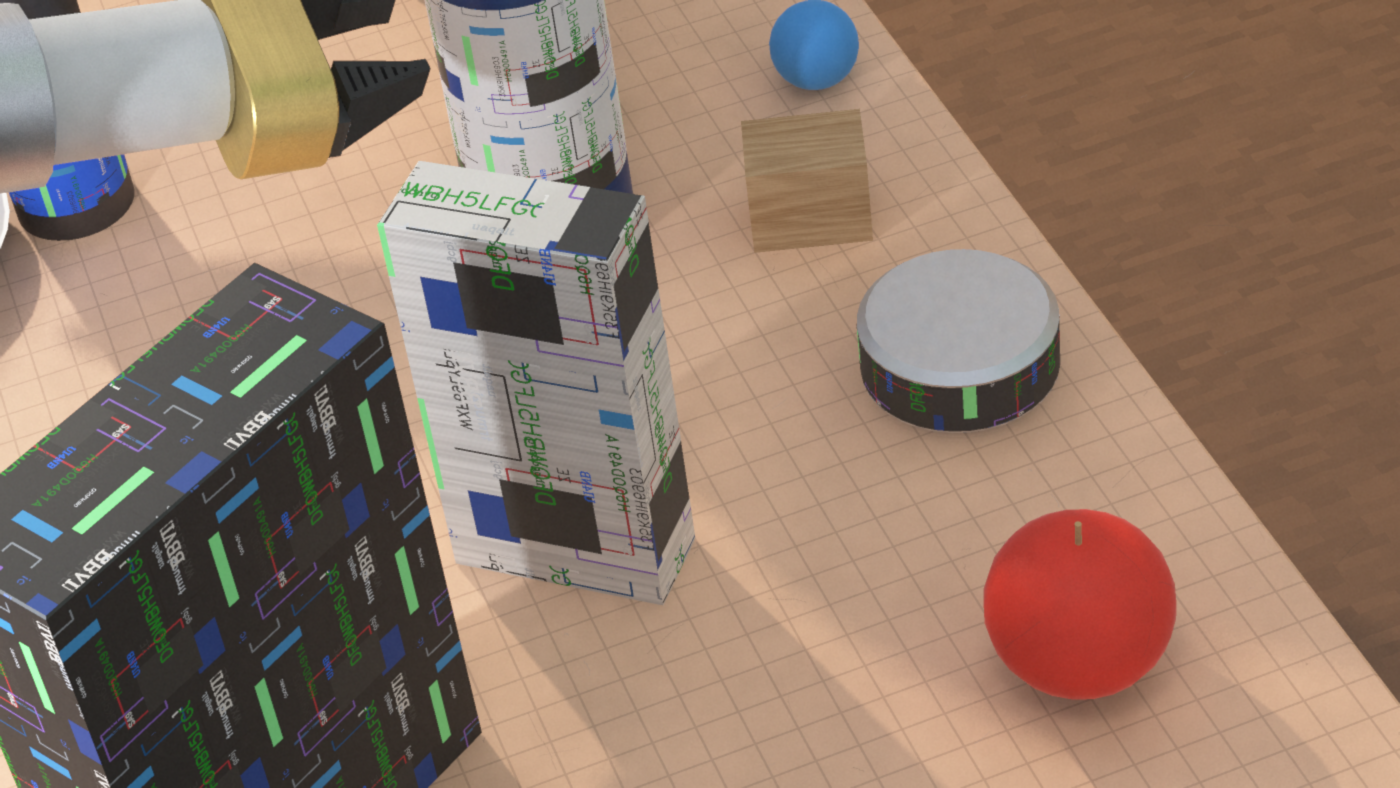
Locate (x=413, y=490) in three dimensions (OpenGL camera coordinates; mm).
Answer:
(-101, -34, -1017)

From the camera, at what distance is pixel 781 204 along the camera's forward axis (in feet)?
4.22

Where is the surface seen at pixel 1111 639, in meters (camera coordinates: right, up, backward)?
(0.150, -0.090, -1.054)

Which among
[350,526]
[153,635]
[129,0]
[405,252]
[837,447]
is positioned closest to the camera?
[153,635]

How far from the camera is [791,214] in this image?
4.231ft

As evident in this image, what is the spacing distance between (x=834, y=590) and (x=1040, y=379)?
13.2cm

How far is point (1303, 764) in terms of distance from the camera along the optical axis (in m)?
1.06

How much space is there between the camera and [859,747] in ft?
3.58

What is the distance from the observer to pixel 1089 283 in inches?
88.69

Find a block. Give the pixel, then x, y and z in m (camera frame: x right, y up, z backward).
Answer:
(807, 180), at (0.048, 0.094, -1.277)

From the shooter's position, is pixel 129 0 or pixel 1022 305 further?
pixel 129 0

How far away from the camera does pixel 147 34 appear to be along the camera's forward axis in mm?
1095

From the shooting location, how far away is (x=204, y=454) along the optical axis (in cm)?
92.9

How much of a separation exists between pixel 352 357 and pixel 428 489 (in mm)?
260

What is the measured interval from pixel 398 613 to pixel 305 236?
35.1 cm

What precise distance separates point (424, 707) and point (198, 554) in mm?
167

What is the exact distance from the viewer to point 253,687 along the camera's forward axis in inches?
38.69

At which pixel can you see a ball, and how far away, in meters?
(814, 44), 1.355 meters

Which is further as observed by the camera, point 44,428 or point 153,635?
point 44,428
